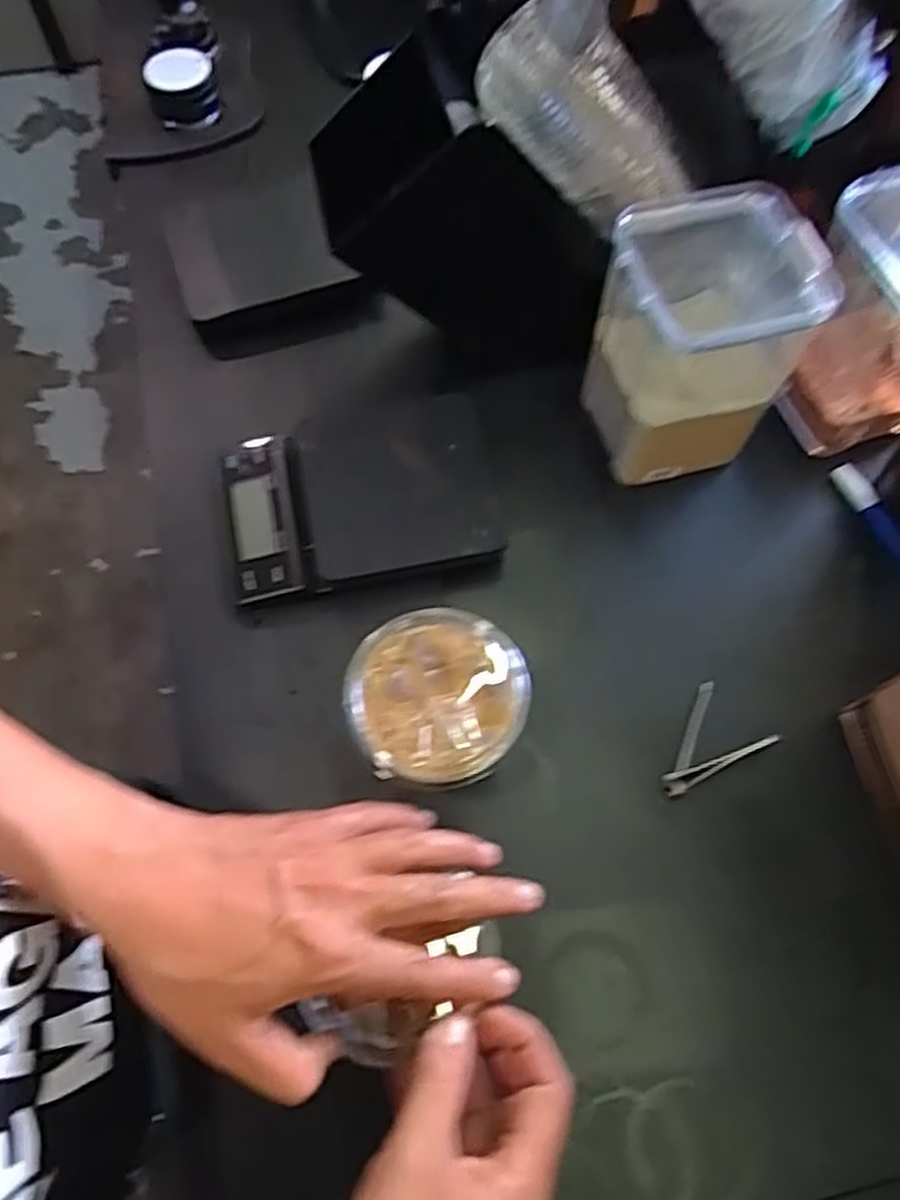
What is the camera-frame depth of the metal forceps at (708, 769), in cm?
51.7
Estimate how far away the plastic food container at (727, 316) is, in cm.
55.1
